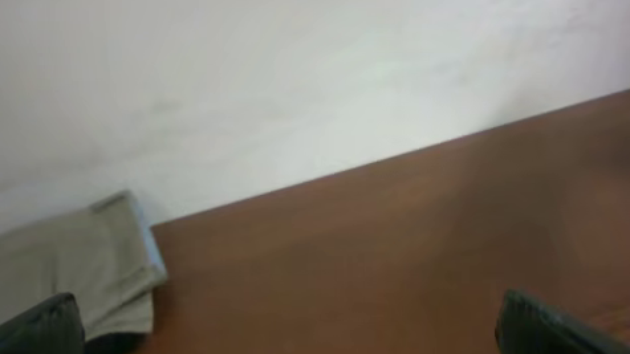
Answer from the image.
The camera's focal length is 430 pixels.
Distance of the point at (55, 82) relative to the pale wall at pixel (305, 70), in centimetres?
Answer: 33.3 cm.
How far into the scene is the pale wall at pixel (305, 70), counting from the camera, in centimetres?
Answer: 61.3 cm.
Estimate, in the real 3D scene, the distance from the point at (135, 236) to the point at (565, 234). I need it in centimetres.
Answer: 47.4 cm.
